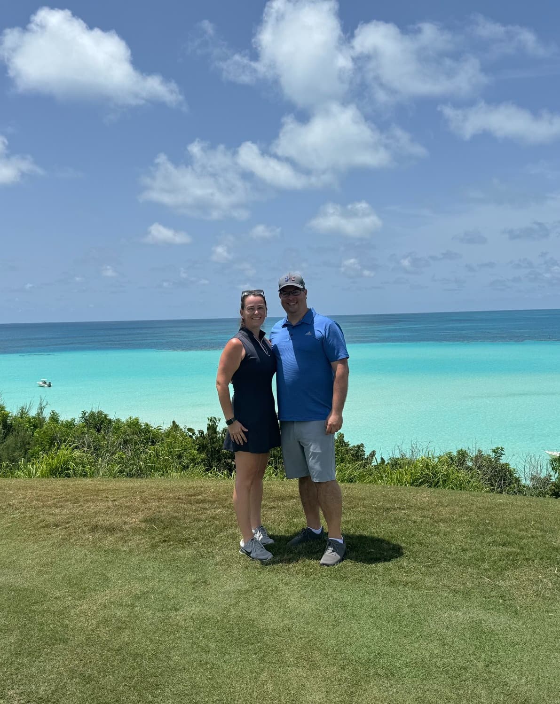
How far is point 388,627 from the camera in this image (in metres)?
3.50

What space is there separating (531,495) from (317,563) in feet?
21.3

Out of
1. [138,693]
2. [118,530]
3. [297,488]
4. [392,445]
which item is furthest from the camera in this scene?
[392,445]

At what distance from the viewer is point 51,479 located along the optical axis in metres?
7.69

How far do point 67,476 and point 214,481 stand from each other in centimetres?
271

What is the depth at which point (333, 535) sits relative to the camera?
4520mm

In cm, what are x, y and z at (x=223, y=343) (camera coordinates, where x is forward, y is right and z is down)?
(7619, -736, -107)

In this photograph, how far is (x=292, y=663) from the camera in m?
3.18

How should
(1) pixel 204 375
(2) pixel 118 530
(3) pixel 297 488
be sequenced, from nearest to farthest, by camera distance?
(2) pixel 118 530
(3) pixel 297 488
(1) pixel 204 375

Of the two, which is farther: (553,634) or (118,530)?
(118,530)

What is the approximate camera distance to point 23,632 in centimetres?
352

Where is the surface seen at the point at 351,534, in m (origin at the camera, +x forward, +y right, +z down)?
(5.06, 0.62, 1.58)

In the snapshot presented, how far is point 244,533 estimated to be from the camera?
4.61m

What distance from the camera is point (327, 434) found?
14.7 feet

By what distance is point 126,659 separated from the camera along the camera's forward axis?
325 cm

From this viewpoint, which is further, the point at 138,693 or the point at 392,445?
the point at 392,445

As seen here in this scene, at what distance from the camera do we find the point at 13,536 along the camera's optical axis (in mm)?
5125

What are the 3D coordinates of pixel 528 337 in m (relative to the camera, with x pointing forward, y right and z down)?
(78.88, 33.55, -1.94)

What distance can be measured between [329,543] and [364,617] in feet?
2.99

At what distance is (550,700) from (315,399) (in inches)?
92.5

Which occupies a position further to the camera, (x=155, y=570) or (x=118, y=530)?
(x=118, y=530)

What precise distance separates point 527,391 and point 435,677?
2900 cm

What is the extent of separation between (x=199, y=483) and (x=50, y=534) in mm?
2311
